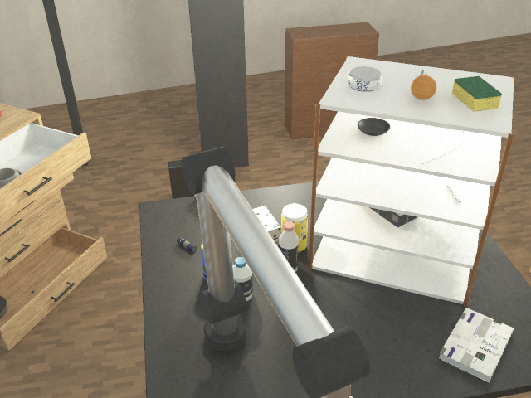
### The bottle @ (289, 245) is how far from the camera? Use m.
1.66 m

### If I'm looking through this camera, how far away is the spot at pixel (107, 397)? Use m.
2.27 m

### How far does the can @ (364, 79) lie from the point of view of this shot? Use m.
1.46 m

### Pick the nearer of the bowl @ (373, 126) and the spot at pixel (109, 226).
The bowl @ (373, 126)

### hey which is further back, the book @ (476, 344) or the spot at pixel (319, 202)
The spot at pixel (319, 202)

